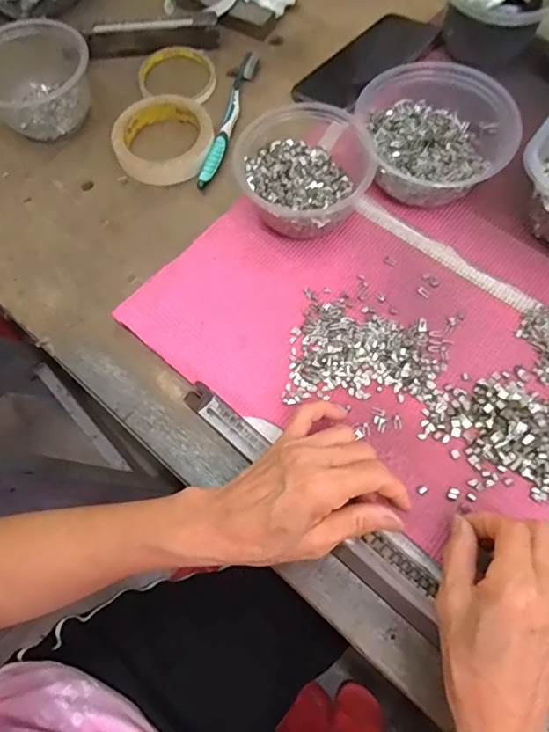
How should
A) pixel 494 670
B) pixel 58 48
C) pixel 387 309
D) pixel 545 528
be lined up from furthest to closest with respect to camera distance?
pixel 58 48, pixel 387 309, pixel 545 528, pixel 494 670

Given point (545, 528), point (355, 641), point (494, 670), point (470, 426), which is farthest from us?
point (470, 426)

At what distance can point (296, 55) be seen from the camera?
1.793ft

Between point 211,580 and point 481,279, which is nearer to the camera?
point 481,279

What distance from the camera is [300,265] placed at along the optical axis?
43.4 cm

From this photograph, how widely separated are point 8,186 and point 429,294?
420 mm

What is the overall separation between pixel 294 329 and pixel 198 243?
123mm

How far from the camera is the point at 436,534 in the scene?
348 millimetres

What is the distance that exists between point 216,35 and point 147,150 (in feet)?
0.56

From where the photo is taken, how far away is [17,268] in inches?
17.67

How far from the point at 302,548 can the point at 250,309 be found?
19.9 cm

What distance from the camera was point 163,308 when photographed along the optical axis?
0.41m

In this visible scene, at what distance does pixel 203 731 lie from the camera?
503 millimetres

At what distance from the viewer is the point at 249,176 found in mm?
413

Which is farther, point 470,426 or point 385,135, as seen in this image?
point 385,135

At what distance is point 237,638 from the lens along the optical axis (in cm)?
54.8

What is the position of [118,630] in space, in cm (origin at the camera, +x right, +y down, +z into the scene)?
(-16.4, 27.8, 51.6)

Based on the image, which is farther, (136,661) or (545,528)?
(136,661)

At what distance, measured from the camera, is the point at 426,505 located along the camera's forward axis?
1.167 feet

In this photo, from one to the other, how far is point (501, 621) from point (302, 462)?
0.14 metres

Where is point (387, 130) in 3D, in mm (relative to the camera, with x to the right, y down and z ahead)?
(102, -213, 444)

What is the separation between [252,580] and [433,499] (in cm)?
29.8

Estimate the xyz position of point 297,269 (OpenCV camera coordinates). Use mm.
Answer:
(20, -85, 431)
